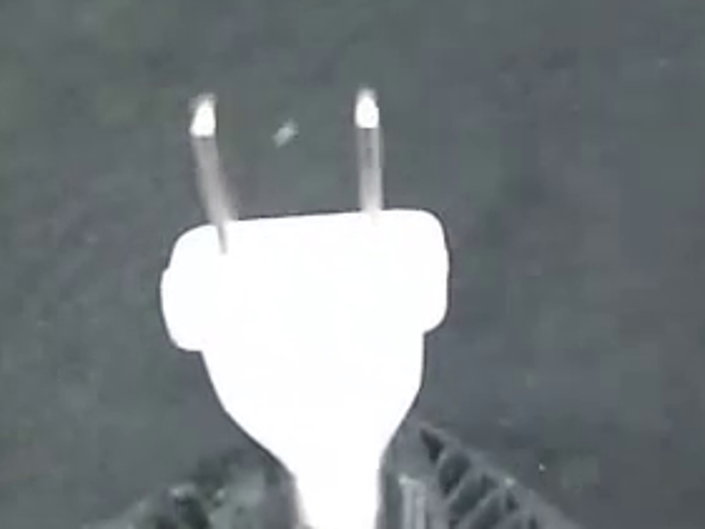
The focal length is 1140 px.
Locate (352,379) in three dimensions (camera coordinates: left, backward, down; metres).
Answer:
(0.000, -0.109, 0.011)

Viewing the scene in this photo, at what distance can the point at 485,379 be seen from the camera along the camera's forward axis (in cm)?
14.7

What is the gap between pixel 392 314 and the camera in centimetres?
10.7

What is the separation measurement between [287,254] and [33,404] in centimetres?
5.6

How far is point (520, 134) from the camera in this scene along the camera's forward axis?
0.14m

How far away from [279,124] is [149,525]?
0.05m

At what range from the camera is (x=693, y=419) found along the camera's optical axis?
15.0cm

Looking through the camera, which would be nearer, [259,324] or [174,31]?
[259,324]

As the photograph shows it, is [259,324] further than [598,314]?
No

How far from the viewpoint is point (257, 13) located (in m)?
0.13

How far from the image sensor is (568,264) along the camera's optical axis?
14.3cm

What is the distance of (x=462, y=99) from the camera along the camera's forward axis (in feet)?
0.45

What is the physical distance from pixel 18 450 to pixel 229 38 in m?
0.06

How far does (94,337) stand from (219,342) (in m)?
0.04

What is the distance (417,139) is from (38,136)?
4.4 centimetres

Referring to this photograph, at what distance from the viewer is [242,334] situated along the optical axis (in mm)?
107

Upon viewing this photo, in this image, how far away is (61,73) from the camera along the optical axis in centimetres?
13.2

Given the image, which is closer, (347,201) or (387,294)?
(387,294)

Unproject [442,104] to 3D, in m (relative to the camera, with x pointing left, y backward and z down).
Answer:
(-0.011, -0.136, -0.019)

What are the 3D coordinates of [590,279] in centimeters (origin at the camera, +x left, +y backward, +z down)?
(-3.0, -14.3, 0.2)

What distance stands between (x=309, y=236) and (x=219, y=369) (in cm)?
1.6
